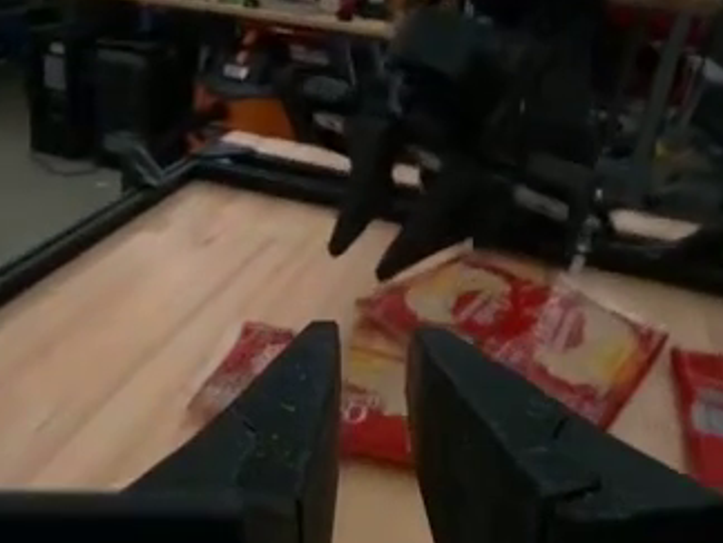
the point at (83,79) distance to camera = 2941 mm
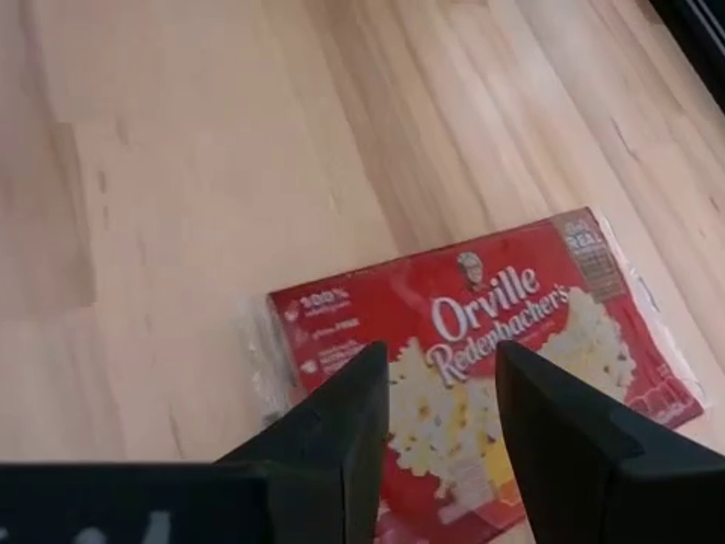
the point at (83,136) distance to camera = 189 mm
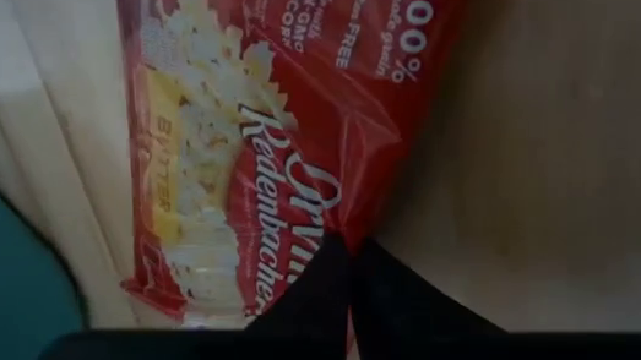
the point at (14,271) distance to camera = 229 mm
